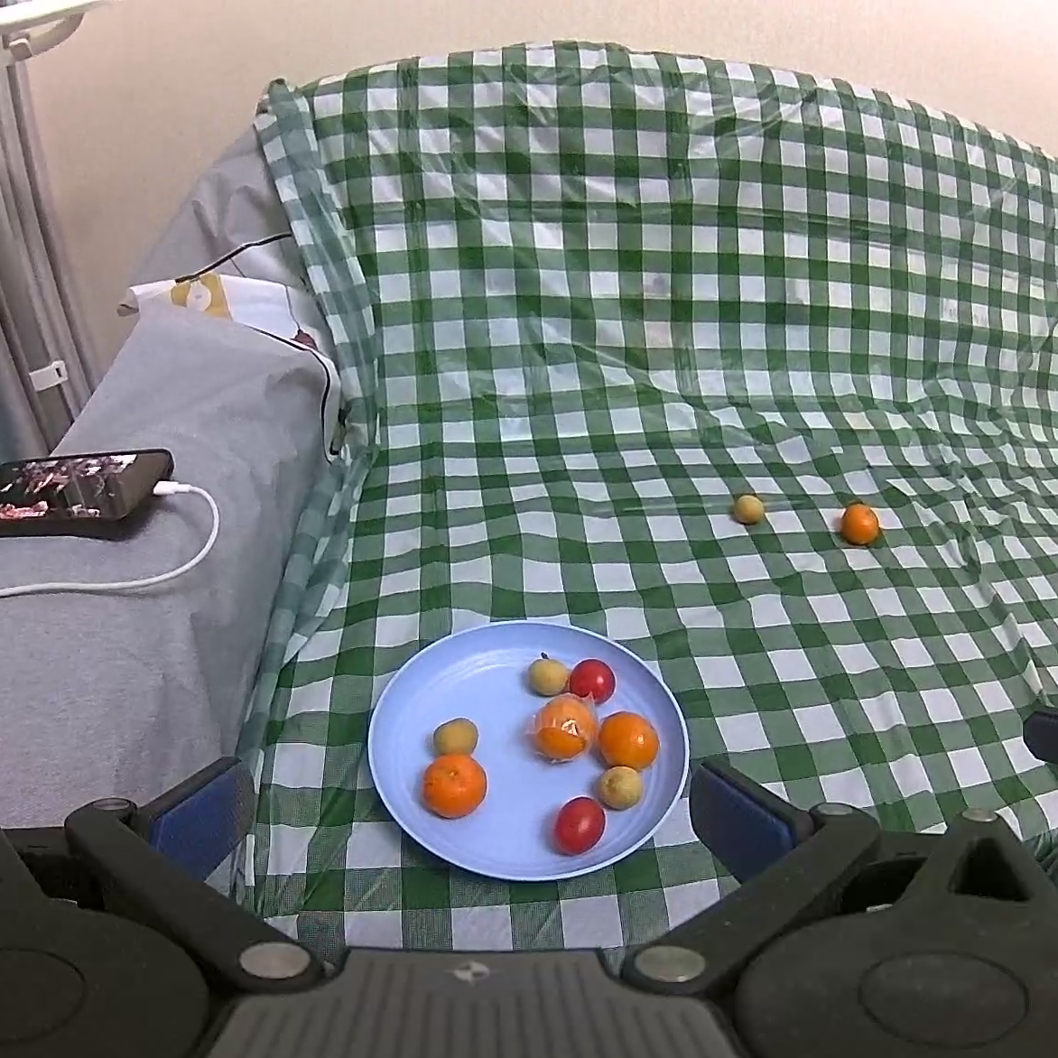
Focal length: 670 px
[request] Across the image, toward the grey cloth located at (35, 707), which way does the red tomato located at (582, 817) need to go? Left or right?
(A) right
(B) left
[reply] (B) left
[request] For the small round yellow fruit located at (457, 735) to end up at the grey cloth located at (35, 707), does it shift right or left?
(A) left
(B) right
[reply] (A) left
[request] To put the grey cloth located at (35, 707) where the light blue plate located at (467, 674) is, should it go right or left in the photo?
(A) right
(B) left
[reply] (A) right
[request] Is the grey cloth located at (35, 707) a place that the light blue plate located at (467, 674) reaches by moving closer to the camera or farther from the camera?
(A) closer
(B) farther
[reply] (A) closer
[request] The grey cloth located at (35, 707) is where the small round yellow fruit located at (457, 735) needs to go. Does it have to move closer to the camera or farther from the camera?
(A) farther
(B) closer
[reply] (B) closer
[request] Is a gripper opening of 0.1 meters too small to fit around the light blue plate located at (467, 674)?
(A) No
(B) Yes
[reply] (B) Yes
